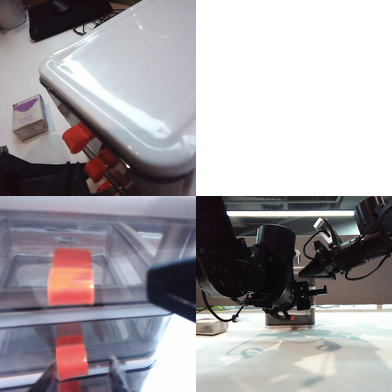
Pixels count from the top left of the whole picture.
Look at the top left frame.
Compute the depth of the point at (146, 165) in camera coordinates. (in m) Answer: ~0.08 m
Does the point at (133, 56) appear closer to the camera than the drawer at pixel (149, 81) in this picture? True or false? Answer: false
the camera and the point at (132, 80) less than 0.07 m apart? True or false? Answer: false
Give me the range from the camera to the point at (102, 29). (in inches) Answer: ~7 in
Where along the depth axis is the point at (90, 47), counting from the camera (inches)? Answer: ~6 in
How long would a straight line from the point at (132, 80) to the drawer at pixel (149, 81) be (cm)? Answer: ~1 cm
